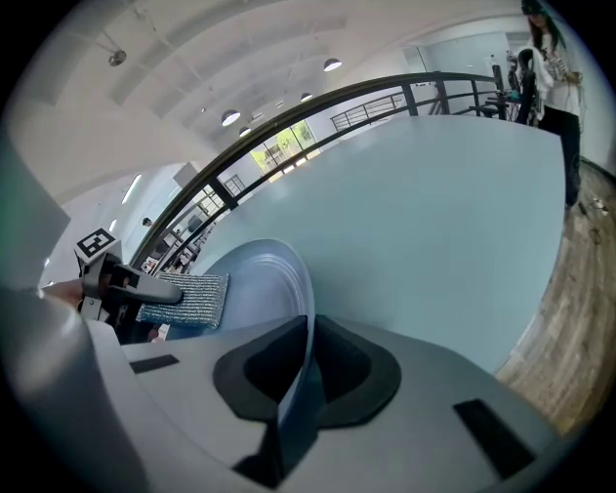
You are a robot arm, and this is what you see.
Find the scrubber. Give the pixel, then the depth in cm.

186,300, 17.2 cm

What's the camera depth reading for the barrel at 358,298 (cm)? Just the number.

No barrel visible.

